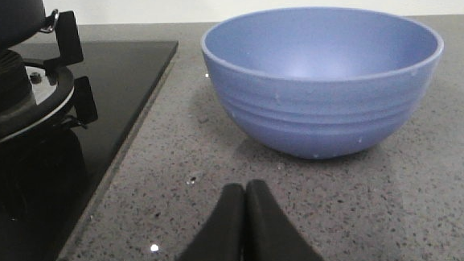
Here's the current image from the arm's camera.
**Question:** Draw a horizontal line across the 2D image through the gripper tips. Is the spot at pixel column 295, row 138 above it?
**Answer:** Yes.

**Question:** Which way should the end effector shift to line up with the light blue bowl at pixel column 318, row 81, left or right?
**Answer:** For the light blue bowl, it's right.

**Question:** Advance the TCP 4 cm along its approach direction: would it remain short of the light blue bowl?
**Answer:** Yes

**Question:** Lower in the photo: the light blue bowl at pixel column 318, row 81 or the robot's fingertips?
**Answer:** In the photo, the robot's fingertips appear lower than the light blue bowl at pixel column 318, row 81.

